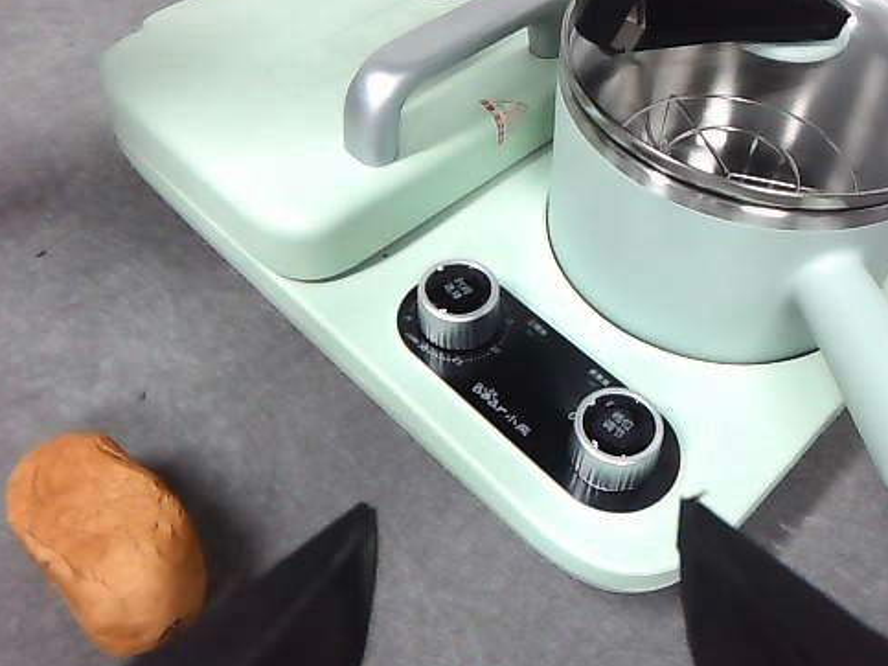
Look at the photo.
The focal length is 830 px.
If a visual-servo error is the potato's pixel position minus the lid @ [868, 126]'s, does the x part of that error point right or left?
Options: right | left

left

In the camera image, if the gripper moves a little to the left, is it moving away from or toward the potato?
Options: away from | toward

toward

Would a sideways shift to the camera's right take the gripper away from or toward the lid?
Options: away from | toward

toward

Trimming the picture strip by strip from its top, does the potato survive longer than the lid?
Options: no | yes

yes

